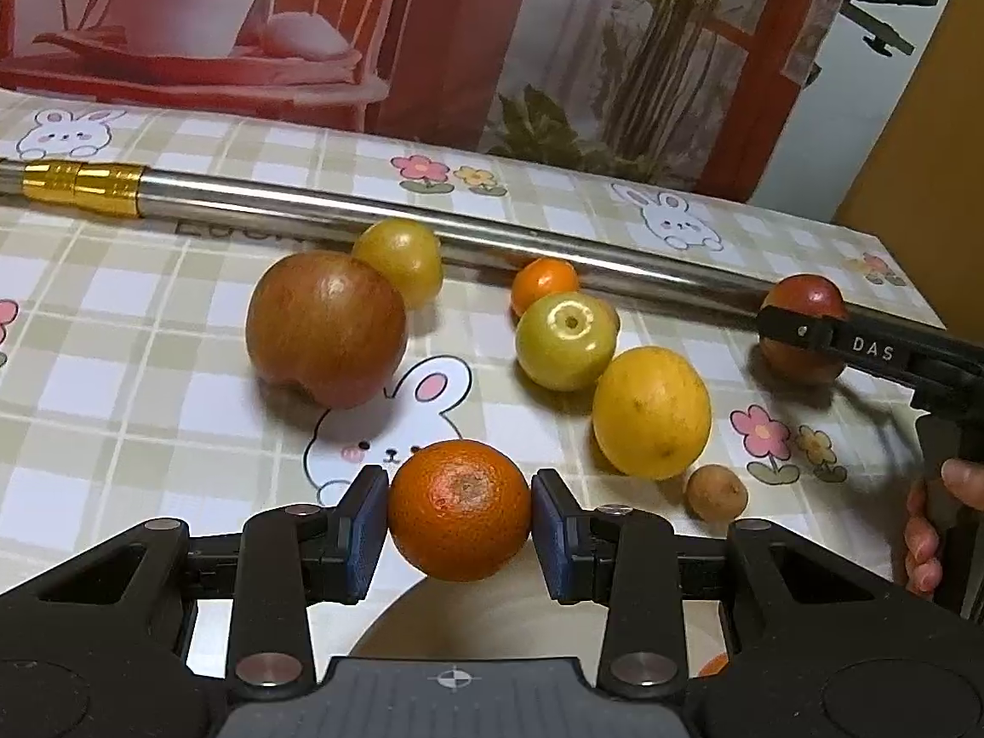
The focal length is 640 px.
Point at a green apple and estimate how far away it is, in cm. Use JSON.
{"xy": [564, 333], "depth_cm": 28.4}
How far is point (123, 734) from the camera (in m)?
0.045
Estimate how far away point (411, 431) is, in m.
0.269
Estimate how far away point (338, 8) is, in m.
0.552
